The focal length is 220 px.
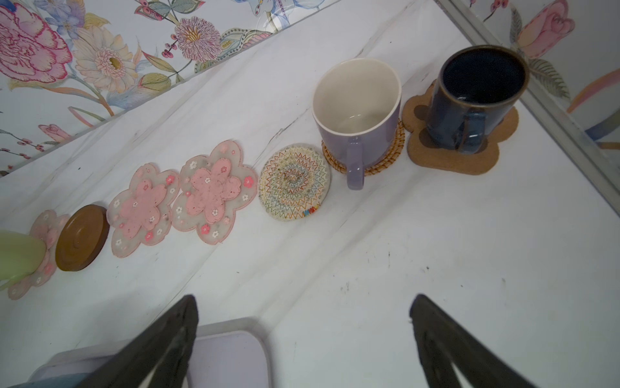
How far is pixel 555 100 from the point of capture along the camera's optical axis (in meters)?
0.282

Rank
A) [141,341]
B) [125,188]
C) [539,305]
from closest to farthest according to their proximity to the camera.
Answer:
[141,341] < [539,305] < [125,188]

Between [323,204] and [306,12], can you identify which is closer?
[323,204]

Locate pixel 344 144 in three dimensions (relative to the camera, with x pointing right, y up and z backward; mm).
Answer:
(41, 35, -210)

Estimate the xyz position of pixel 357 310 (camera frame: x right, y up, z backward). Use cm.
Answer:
(5.9, -12.6, -22.8)

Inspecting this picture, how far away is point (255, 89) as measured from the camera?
0.393 meters

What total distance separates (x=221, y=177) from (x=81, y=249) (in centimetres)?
28.1

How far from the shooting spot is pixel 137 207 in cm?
37.8

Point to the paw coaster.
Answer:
(452, 160)

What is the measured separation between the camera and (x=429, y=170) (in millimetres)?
255

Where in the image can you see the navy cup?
[477, 97]

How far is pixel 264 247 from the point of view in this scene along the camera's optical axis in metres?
0.284

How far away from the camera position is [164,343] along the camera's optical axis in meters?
0.074

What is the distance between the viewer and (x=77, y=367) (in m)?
0.302

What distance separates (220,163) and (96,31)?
0.350 metres

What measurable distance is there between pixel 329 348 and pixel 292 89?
0.343 metres

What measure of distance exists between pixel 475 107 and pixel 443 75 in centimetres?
4.4

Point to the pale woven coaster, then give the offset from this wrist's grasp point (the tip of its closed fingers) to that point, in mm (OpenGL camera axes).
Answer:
[293, 183], offset (-11, 50, -203)

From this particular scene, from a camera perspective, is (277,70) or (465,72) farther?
(277,70)

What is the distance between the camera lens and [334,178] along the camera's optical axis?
0.288 m

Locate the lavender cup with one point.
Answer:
(357, 110)

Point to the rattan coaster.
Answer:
(393, 154)
